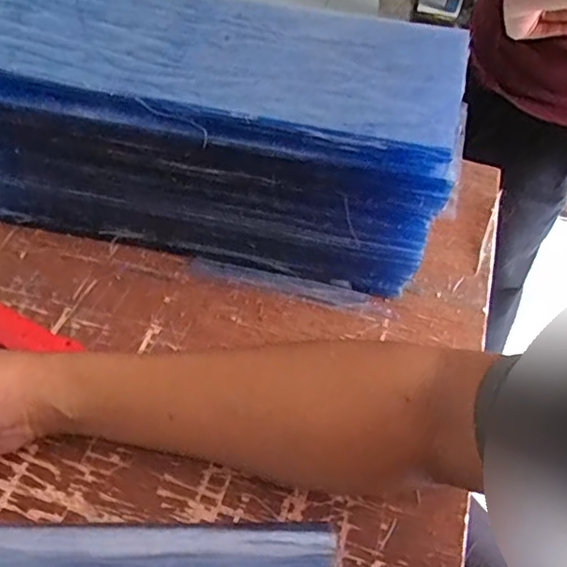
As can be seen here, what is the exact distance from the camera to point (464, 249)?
0.542 metres

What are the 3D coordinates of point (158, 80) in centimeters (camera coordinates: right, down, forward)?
(-8.7, -14.2, 42.0)

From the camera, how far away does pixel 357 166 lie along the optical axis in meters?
0.402

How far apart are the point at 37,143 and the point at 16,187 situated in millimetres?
62

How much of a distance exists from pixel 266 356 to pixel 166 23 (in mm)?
278

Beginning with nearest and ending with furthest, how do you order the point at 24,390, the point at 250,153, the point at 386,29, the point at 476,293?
the point at 24,390 < the point at 250,153 < the point at 386,29 < the point at 476,293

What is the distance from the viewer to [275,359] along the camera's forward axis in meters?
0.366

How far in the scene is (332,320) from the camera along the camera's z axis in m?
0.484

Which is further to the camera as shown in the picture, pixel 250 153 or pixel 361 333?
pixel 361 333

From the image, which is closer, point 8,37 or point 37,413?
point 37,413

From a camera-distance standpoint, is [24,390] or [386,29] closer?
[24,390]

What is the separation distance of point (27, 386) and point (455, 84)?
36.4 centimetres

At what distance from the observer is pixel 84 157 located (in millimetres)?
456

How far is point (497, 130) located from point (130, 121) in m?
0.542

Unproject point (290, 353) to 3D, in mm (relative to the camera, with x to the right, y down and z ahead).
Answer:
(5, 45, 372)

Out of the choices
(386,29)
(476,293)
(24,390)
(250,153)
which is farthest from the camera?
(476,293)

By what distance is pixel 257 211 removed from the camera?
461 millimetres

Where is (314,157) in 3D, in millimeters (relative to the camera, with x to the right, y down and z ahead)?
(22, -86, 405)

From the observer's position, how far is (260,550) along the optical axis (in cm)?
34.3

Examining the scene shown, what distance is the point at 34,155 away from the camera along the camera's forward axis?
46.7 centimetres

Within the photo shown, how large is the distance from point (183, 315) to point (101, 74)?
18.7 cm

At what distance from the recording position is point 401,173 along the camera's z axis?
397 mm

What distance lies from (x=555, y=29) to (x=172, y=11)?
44.5 cm
